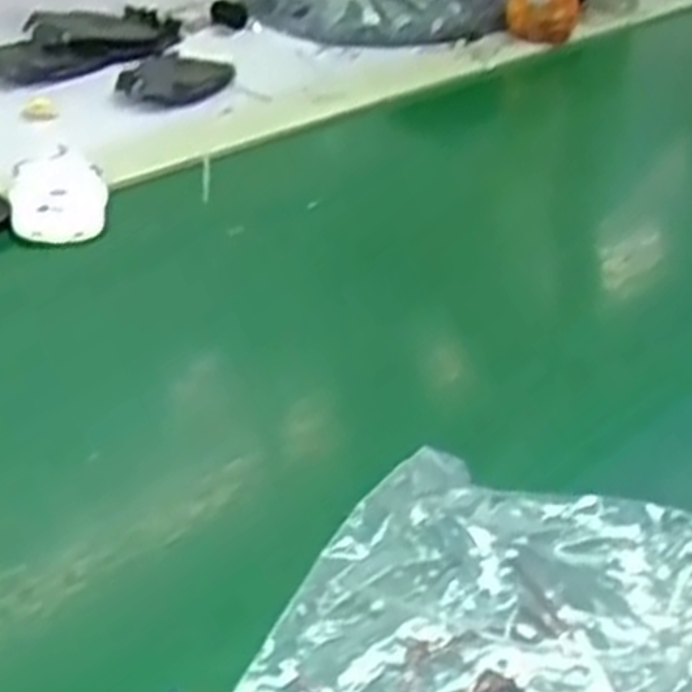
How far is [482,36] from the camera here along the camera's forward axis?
1101 millimetres

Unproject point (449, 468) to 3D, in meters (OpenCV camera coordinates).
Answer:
(0.045, 0.054, 0.526)

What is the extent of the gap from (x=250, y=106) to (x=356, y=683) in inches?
23.33

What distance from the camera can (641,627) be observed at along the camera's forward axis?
47.4 centimetres

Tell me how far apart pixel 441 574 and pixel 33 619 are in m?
0.165

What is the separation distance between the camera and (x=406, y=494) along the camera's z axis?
0.519 meters

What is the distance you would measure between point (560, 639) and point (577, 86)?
0.829 metres

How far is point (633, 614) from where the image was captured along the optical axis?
0.479 metres

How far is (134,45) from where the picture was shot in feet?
3.387

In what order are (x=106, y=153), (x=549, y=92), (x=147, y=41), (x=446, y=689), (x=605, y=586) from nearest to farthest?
(x=446, y=689)
(x=605, y=586)
(x=106, y=153)
(x=147, y=41)
(x=549, y=92)

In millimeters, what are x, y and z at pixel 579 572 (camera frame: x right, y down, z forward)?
(93, 91, 480)

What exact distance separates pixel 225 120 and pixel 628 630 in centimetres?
57.8

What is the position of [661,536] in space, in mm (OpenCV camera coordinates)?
(135, 82, 512)

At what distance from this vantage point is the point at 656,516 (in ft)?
1.693

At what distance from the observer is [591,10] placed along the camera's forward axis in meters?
1.256

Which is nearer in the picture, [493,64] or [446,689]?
[446,689]

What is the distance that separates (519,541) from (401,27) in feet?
2.386

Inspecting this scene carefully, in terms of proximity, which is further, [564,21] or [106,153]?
[564,21]

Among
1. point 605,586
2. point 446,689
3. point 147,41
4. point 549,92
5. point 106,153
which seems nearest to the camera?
point 446,689

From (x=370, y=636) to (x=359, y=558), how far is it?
41 mm

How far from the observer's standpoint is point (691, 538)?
51.2 centimetres

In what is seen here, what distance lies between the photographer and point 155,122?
3.025ft

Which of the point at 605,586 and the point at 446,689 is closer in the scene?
the point at 446,689
